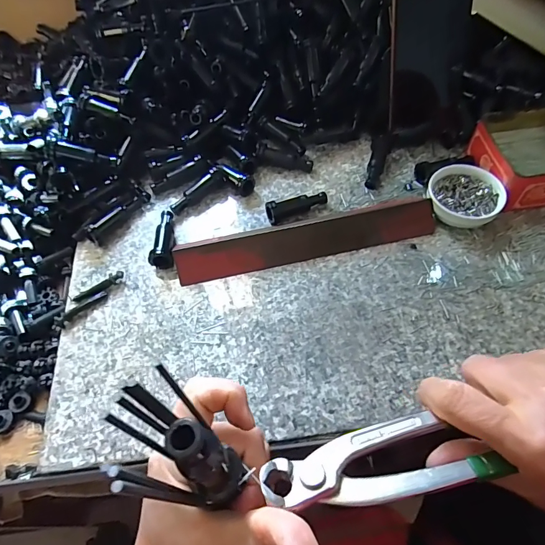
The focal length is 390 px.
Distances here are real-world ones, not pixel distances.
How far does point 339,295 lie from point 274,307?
63 mm

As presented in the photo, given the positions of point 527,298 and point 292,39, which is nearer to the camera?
point 527,298

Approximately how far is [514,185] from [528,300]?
114mm

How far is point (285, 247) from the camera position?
395 mm

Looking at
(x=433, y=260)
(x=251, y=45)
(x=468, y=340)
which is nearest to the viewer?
(x=468, y=340)

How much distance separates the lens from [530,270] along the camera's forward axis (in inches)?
14.85

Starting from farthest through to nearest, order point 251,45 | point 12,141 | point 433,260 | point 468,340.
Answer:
point 251,45
point 12,141
point 433,260
point 468,340

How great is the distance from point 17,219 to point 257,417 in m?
0.322

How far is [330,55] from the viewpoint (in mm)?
467

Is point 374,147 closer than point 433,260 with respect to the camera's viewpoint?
No

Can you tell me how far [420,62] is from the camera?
45.2 centimetres

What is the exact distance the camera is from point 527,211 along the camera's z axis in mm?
416

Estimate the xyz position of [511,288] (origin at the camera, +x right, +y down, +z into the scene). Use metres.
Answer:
(0.223, 0.015, 0.367)

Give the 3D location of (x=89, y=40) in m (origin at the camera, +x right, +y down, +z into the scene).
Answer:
(-0.224, -0.284, 0.480)

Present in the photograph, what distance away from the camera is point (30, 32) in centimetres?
58.9

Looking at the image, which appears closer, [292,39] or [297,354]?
[297,354]

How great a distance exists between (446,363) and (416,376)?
0.030 metres

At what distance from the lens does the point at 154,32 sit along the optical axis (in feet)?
1.532

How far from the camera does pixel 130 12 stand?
46.2 centimetres

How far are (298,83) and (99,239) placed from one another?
293mm

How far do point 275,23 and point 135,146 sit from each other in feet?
0.767

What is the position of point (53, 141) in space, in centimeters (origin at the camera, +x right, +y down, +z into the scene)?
(-21.8, -13.1, 39.2)

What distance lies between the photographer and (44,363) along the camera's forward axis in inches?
14.08
